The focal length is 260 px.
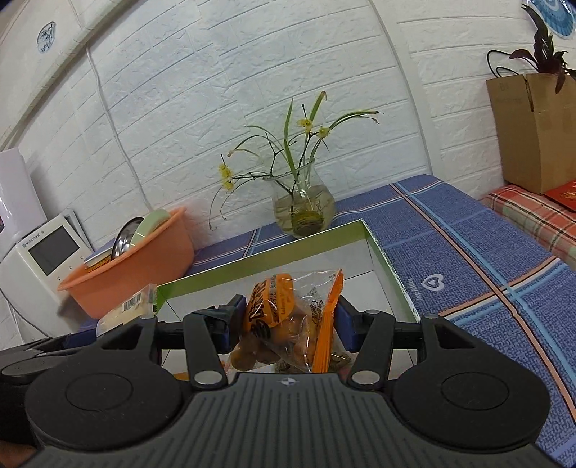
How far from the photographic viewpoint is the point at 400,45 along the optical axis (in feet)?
1.359

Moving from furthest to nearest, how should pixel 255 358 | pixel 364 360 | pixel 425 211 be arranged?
pixel 425 211 → pixel 255 358 → pixel 364 360

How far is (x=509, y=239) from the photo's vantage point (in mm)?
235

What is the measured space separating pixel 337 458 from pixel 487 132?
2.264 feet

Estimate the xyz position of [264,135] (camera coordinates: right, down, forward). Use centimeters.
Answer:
(-5.1, -20.3, 52.8)

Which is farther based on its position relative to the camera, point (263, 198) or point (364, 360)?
point (263, 198)

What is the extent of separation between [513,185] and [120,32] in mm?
1019

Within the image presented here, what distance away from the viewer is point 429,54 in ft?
1.371

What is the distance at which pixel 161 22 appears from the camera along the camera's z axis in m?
0.418

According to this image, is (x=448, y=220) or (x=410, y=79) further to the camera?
(x=410, y=79)

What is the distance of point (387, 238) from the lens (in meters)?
0.359

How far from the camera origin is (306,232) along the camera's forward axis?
1.497 ft

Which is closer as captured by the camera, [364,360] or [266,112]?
[364,360]

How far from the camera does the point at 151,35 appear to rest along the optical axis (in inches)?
17.00

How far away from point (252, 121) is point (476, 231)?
454mm

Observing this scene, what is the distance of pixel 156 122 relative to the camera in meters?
0.524

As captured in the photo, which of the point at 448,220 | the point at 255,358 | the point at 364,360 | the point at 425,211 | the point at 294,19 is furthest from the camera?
the point at 294,19

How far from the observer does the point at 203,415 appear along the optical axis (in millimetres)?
43

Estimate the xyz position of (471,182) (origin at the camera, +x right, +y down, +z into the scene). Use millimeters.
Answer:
(434, -123, 526)

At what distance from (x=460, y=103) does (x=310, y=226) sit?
1.452ft

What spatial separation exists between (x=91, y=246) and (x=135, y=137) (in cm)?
38.8

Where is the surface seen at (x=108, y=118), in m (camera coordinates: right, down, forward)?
(-0.453, -0.288, 0.516)

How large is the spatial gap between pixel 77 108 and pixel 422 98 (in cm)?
86.3
